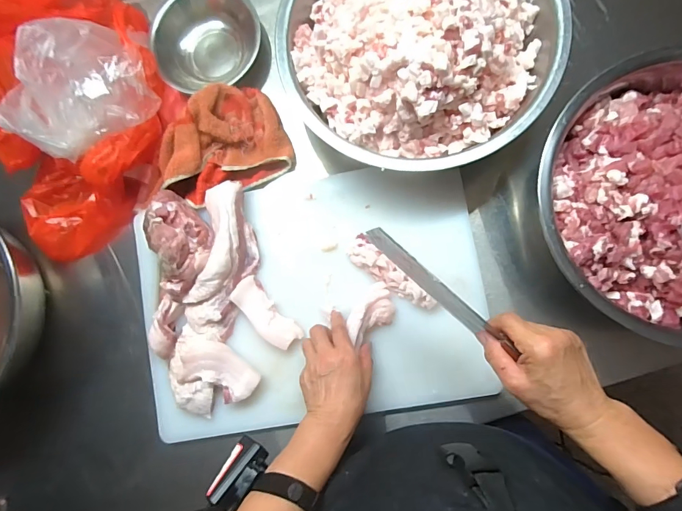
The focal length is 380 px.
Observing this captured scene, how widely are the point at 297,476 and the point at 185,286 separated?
0.925 ft

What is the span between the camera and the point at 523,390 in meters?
0.355

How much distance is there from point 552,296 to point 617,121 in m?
0.261

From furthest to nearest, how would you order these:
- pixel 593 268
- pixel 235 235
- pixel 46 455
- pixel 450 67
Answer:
1. pixel 46 455
2. pixel 235 235
3. pixel 593 268
4. pixel 450 67

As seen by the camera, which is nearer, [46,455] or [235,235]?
[235,235]

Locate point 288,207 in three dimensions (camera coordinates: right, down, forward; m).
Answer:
(-0.077, -0.071, 0.559)

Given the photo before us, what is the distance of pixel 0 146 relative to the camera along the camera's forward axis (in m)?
0.520

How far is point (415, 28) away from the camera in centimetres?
41.7

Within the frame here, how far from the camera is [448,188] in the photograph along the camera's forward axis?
527 millimetres

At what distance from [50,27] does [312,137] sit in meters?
0.335

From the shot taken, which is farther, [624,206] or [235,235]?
[235,235]

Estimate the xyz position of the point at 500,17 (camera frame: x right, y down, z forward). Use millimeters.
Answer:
(187, -280, 451)

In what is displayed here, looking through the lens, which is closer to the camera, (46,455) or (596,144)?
(596,144)

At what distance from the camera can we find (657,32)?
610 millimetres

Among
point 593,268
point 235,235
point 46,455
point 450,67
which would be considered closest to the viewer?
point 450,67

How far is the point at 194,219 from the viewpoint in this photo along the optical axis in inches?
20.28

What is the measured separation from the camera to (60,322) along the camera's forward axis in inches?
24.41

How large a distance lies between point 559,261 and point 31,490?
0.816 meters

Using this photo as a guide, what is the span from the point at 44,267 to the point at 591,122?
31.85 inches

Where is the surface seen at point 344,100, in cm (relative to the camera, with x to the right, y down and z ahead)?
(0.4, -19.3, 48.1)

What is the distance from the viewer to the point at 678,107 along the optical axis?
44.8 cm

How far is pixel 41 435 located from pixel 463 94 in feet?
2.523

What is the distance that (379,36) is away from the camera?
1.426 feet
